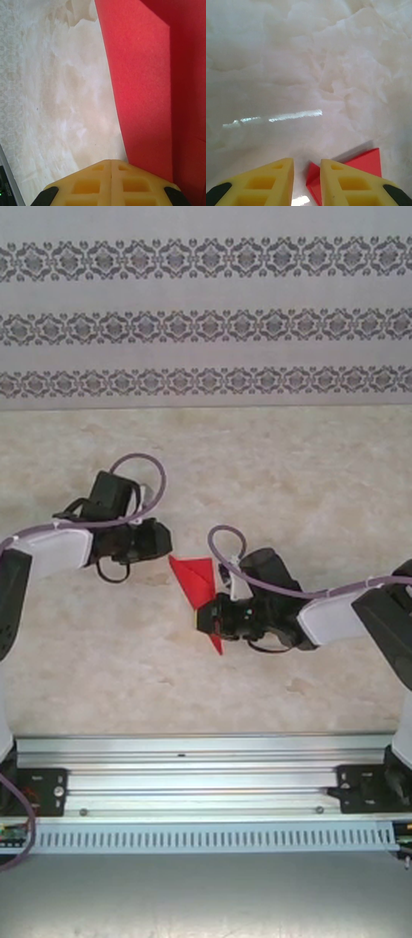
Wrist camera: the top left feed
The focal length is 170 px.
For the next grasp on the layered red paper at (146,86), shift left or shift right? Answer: Right
